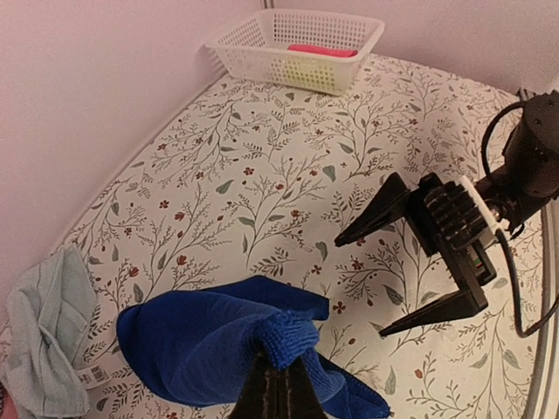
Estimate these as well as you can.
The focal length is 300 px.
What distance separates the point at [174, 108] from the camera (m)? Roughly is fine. 0.59
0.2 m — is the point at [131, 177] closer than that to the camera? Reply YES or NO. NO
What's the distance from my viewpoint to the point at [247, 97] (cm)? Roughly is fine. 59
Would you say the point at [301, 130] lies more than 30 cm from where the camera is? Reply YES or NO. YES
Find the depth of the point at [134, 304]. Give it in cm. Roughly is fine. 34
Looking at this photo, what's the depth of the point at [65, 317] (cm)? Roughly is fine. 32
